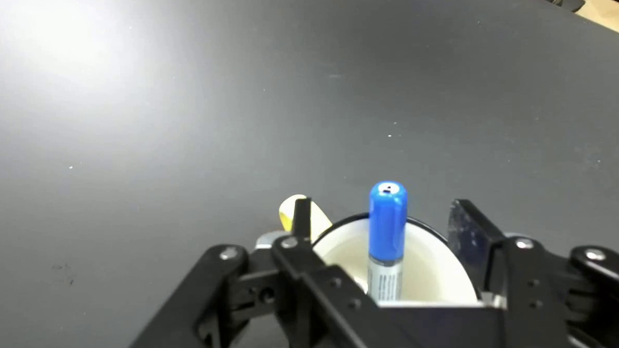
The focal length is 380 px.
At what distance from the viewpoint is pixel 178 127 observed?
0.977ft

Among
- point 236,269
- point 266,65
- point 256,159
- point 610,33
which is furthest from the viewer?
point 610,33

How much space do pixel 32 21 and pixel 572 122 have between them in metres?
0.464

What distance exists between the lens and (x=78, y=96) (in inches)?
11.85

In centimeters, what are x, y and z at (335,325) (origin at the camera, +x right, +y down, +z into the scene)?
(0.6, 3.3, 8.2)

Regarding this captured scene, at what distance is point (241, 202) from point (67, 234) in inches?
4.68

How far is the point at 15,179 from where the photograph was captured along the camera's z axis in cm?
27.5

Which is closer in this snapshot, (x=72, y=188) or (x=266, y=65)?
(x=72, y=188)

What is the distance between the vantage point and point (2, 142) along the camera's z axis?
0.284 meters

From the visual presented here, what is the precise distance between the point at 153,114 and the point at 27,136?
9.1 centimetres

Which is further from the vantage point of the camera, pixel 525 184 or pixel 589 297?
pixel 525 184

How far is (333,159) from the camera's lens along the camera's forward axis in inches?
11.70

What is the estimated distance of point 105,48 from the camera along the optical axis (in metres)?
0.318

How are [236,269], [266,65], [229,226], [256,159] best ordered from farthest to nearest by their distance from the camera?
[266,65], [256,159], [229,226], [236,269]

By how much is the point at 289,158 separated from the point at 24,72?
22.1cm

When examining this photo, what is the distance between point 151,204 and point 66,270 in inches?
2.62

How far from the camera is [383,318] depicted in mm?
81

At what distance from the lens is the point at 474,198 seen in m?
0.294

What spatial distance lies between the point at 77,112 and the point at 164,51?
0.083m

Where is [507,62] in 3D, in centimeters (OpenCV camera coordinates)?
(17.8, -10.0, 34.2)

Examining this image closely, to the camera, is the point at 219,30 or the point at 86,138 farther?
the point at 219,30

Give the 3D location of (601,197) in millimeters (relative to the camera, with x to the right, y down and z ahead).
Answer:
(233, 19, 302)

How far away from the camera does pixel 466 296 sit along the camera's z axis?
0.179 meters
